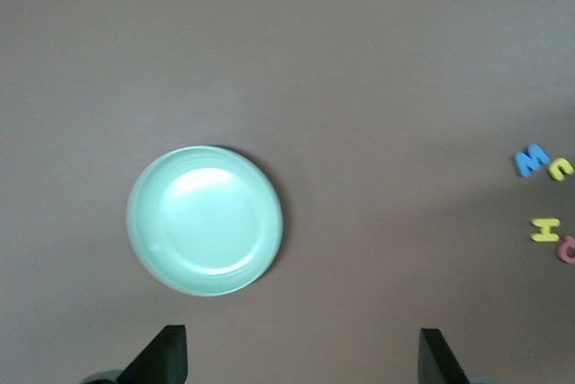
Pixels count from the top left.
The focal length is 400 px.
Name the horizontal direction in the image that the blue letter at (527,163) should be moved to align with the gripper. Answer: left
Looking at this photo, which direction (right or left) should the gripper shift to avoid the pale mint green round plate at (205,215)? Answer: right
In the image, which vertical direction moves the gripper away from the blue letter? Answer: down
